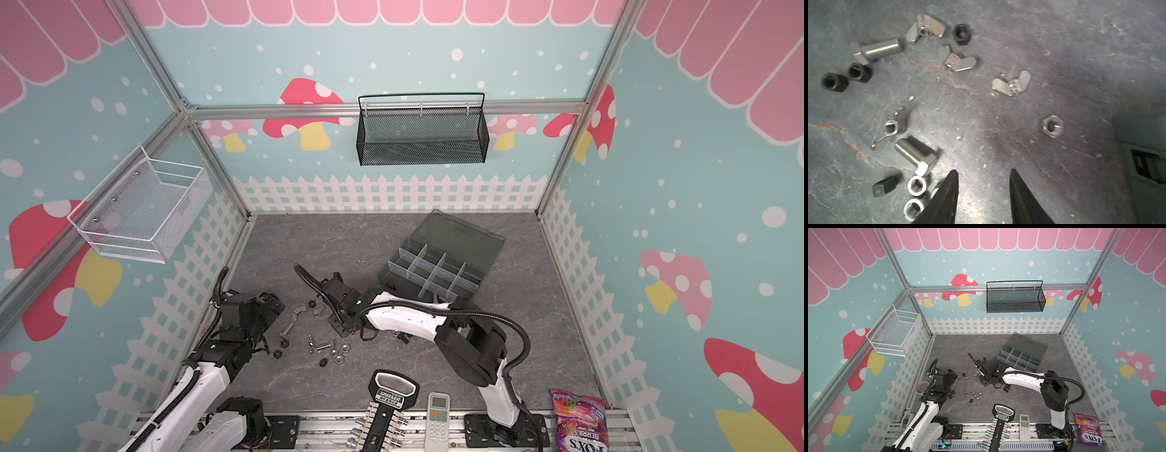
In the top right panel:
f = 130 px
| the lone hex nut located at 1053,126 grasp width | 1.1 inches |
